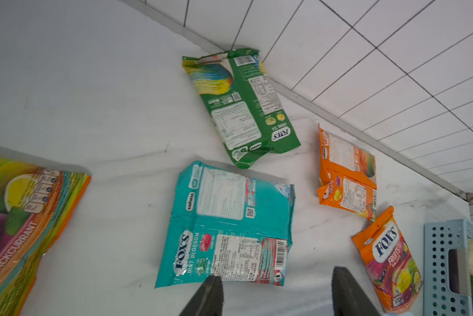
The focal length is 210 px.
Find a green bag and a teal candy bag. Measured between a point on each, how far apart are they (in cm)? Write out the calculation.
Green bag: at (229, 77), depth ≈ 31.6 cm
Teal candy bag: at (229, 236), depth ≈ 26.6 cm
Offset in the image plane ≈ 21.0 cm
Depth offset = 31.6 - 26.6 = 5.0 cm
Distance = √(offset in the image plane² + depth offset²) = √(21.0² + 5.0²) = 21.6 cm
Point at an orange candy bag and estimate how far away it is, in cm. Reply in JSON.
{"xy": [392, 268], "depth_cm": 38.9}
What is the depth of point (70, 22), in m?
0.249
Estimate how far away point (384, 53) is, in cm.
30.4
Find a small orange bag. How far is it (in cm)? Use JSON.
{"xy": [346, 191], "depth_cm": 37.2}
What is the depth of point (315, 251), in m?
0.344
